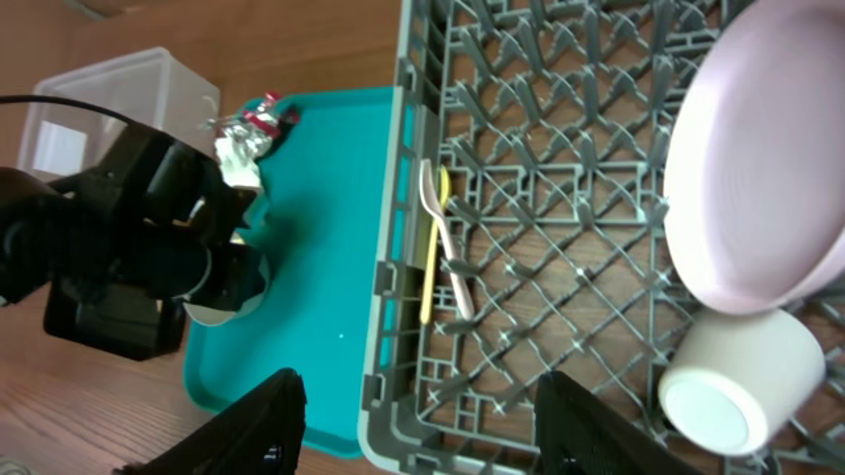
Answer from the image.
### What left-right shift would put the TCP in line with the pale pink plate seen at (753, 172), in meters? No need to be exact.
0.23 m to the right

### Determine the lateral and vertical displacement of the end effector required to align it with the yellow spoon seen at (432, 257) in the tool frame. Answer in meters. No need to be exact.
0.01 m to the right; 0.12 m down

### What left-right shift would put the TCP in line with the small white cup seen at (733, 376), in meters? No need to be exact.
0.18 m to the right

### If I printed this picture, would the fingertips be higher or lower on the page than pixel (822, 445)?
higher

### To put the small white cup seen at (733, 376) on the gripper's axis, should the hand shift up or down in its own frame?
down

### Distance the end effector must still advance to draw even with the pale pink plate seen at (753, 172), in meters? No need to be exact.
0.21 m

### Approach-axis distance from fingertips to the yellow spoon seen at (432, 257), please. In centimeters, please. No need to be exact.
30 cm

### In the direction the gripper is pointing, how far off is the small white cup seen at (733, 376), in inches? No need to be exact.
5 in

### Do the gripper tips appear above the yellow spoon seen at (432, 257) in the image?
no

